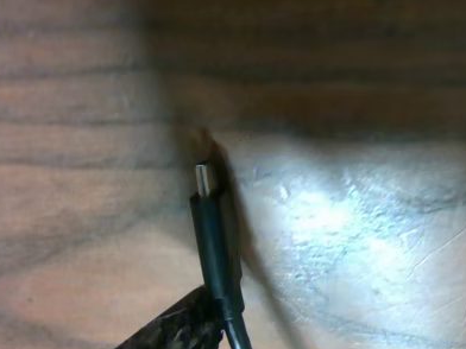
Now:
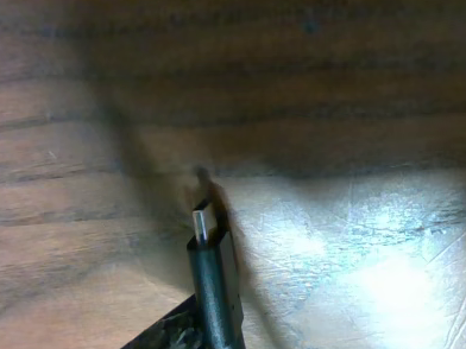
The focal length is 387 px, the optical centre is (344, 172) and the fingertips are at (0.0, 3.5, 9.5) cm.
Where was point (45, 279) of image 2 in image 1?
[95, 226]
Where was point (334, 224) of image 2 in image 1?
[338, 193]
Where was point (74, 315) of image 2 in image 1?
[114, 266]
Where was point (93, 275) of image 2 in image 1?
[138, 226]
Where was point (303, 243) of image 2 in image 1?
[307, 210]
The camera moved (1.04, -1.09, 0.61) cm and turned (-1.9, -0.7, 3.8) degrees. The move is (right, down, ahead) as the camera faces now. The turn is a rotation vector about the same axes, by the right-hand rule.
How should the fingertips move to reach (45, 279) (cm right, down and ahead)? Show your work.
In image 1: (95, 226)
Lens distortion: small
With the camera's turn undone = (95, 226) rotated by (1.9, 0.7, -3.8) degrees = (106, 229)
Disparity in x = 106 - 45 = 61 px
Pixels from centre = 106 - 344 = -238 px
Depth = (focal length * move right - pixels from centre * move ahead) / disparity = (387 * 1.04 - (-238) * 0.61) / 61 = (402.48 - (-145.18)) / 61 = 547.66 / 61 = 9.0 cm
Right of the camera = (x - centre x) * depth / focal length = (45 - 344) * 9.0 / 387 = -7.0 cm
Down from the camera = (y - centre y) * depth / focal length = (279 - 172) * 9.0 / 387 = 2.5 cm
From the fingertips = (right, down, depth) - fingertips = (-7.0, 2.5, 9.0) - (0.0, 3.5, 9.5) = (-7.0, -1.0, -0.5) cm
If I closed now, would that point be between the fingertips? no
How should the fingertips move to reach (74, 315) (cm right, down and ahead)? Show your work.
In image 1: (114, 266)
Lens distortion: small
With the camera's turn undone = (114, 266) rotated by (1.9, 0.7, -3.8) degrees = (128, 267)
Disparity in x = 128 - 74 = 54 px
Pixels from centre = 128 - 344 = -216 px
Depth = (focal length * move right - pixels from centre * move ahead) / disparity = (387 * 1.04 - (-216) * 0.61) / 54 = (402.48 - (-131.76)) / 54 = 534.24 / 54 = 9.9 cm
Right of the camera = (x - centre x) * depth / focal length = (74 - 344) * 9.9 / 387 = -6.9 cm
Down from the camera = (y - centre y) * depth / focal length = (315 - 172) * 9.9 / 387 = 3.7 cm
From the fingertips = (right, down, depth) - fingertips = (-6.9, 3.7, 9.9) - (0.0, 3.5, 9.5) = (-6.9, 0.2, 0.4) cm
If I closed now, would that point be between the fingertips? no
